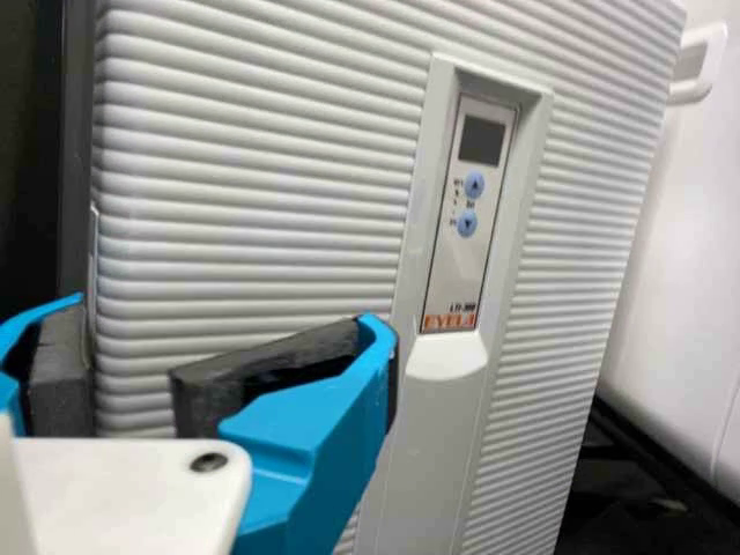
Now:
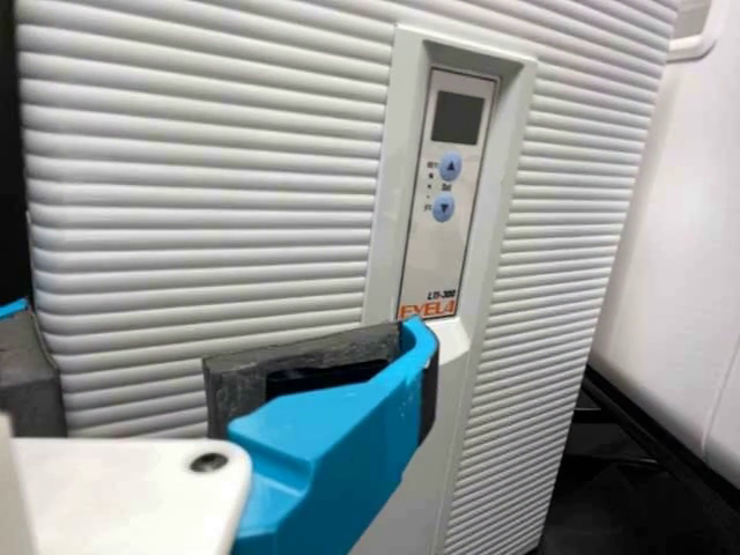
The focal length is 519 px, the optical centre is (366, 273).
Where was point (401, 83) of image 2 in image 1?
[434, 107]
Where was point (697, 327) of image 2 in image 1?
[703, 350]
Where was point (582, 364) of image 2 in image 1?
[592, 387]
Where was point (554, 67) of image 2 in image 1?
[568, 99]
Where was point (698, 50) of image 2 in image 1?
[695, 93]
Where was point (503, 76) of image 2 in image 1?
[523, 105]
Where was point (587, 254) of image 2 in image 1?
[597, 278]
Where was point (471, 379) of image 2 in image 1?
[488, 395]
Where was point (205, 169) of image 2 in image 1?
[256, 173]
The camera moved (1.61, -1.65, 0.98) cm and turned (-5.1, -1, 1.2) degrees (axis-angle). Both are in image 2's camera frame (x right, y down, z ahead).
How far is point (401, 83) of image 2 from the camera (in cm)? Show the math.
In image 1: (434, 107)
Lens distortion: small
With the camera's turn undone = (434, 107) rotated by (5.1, 1, -1.2) degrees = (442, 52)
Parallax in x = 442 - 401 = 41 px
Pixels from centre = 442 - 366 = 76 px
Depth = (focal length * move right - pixels from centre * move ahead) / parallax = (519 * 1.61 - 76 * 0.98) / 41 = (835.59 - 74.48) / 41 = 761.11 / 41 = 18.6 cm
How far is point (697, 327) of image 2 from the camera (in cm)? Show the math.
In image 1: (703, 350)
Lens distortion: small
With the camera's turn undone = (703, 350) rotated by (5.1, 1, -1.2) degrees = (714, 297)
Parallax in y = 297 - 327 = -30 px
Pixels from centre = 297 - 273 = 24 px
Depth = (focal length * move down - pixels from centre * move ahead) / parallax = (519 * (-1.65) - 24 * 0.98) / (-30) = (-856.35 - 23.52) / (-30) = -879.87 / (-30) = 29.3 cm
